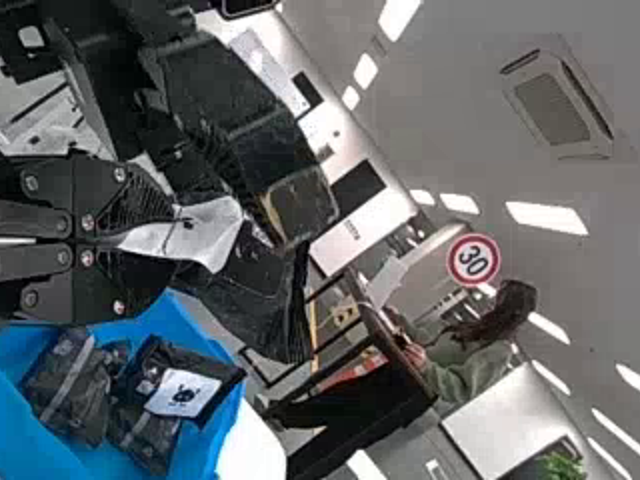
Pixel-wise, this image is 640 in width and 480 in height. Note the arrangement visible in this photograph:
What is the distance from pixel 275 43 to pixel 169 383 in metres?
6.629

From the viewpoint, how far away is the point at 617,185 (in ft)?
9.629

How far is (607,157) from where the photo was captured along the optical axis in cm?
279.5

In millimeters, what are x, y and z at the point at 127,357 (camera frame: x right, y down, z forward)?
(-202, 122, 447)

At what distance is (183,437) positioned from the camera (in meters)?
0.488

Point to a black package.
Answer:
(201, 233)

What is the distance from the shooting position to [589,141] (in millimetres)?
2803

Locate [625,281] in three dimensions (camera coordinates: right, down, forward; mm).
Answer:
(2528, 340, 3643)

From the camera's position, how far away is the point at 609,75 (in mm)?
2373

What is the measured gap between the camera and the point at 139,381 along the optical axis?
0.427 meters

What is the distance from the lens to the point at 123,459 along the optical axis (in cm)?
42.6

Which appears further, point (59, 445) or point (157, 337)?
point (157, 337)

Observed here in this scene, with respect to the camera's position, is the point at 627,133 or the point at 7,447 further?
the point at 627,133

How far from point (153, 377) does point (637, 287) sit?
4165 millimetres

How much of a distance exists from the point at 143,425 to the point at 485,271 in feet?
11.474

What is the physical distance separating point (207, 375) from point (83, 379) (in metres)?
0.120

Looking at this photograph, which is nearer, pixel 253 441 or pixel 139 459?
pixel 139 459

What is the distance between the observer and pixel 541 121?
3.059 meters
